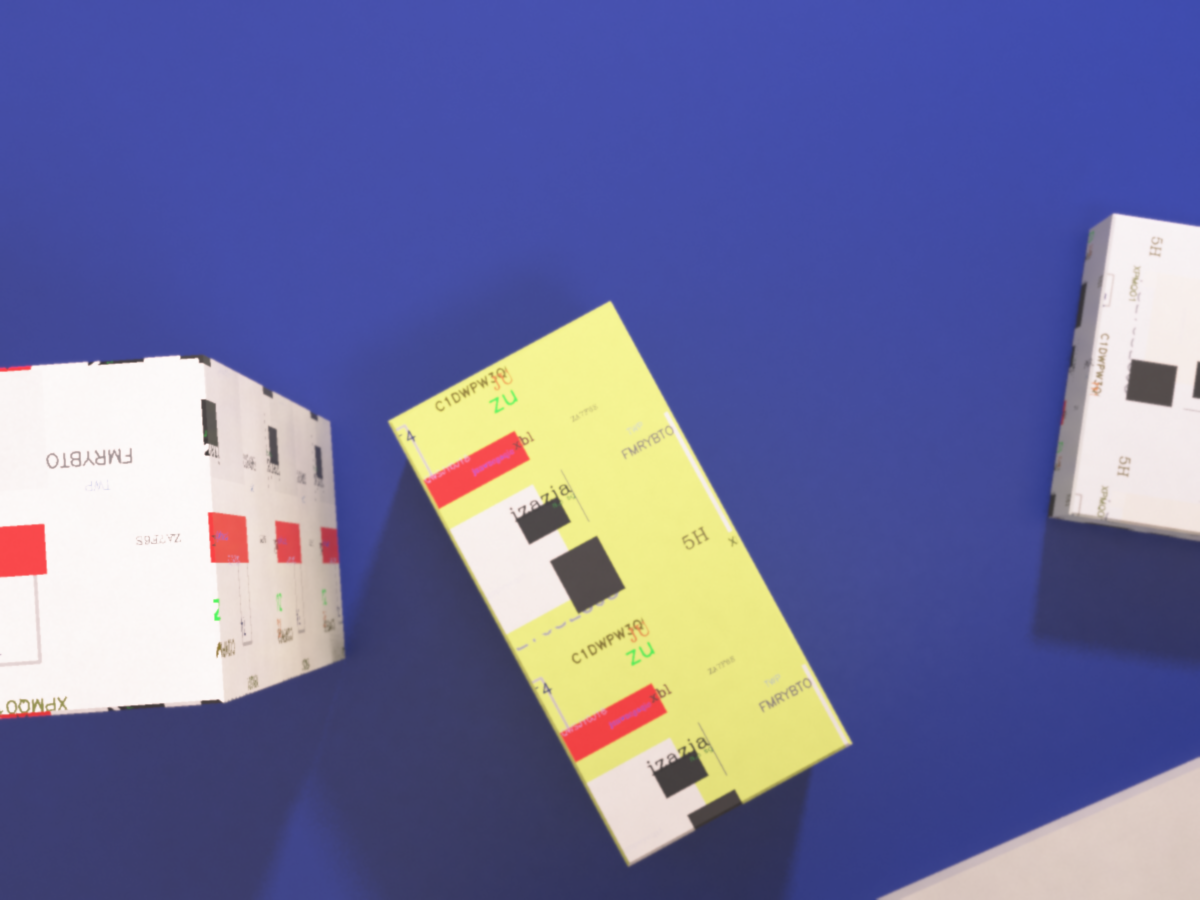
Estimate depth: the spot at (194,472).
Roughly 16.7 inches

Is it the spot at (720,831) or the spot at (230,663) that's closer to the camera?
The spot at (230,663)

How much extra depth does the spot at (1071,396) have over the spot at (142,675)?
Roughly 7.7 inches

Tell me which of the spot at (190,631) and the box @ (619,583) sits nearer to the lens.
The spot at (190,631)

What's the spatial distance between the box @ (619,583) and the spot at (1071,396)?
Roughly 6.0 inches

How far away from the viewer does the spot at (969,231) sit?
Roughly 24.8 inches

